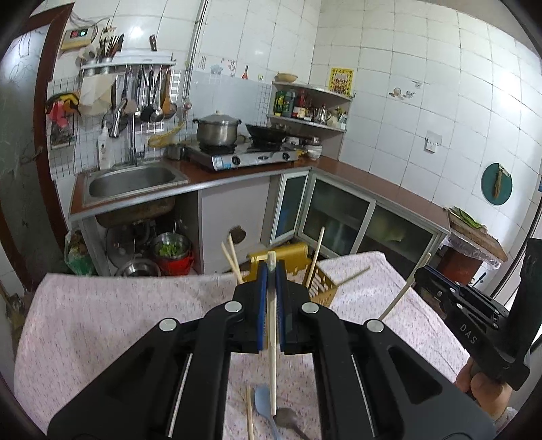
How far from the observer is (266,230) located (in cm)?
158.2

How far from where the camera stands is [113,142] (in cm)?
94.0

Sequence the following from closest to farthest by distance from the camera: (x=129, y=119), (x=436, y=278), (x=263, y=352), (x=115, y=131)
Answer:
(x=436, y=278)
(x=263, y=352)
(x=115, y=131)
(x=129, y=119)

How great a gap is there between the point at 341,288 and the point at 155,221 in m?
1.28

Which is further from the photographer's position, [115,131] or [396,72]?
[396,72]

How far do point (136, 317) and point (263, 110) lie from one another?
182.7 cm

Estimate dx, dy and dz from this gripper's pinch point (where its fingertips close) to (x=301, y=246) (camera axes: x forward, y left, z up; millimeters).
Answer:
(224, -54, -18)

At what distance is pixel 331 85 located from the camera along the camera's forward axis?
69.06 inches

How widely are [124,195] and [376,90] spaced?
2.03m

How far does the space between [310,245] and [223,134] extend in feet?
3.71

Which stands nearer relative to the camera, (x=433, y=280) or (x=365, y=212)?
(x=433, y=280)

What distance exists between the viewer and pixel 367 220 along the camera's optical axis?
132.9 cm

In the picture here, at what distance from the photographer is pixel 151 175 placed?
100.7 cm

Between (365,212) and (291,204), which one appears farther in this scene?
(291,204)

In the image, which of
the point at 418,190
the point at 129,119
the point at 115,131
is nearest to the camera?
the point at 115,131

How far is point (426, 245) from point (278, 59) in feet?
6.33

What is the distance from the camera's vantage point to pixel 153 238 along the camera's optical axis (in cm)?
111.2

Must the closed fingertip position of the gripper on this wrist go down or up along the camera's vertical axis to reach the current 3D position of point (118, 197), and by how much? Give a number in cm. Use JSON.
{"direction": "up", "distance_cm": 10.8}

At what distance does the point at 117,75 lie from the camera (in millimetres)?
714

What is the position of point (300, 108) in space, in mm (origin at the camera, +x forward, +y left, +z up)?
(1650, -258, 940)

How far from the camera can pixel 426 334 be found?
0.35m

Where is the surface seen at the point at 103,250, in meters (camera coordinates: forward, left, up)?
(1.103, 1.166, -0.246)

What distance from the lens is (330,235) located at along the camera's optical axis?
1621 mm

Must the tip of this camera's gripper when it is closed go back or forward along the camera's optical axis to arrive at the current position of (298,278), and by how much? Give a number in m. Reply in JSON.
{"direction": "forward", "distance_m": 0.248}

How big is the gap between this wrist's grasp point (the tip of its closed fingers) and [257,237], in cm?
147.7

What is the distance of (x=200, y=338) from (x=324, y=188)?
1550 millimetres

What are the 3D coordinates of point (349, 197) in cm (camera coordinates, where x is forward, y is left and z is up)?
(140.2, -55.7, 12.7)
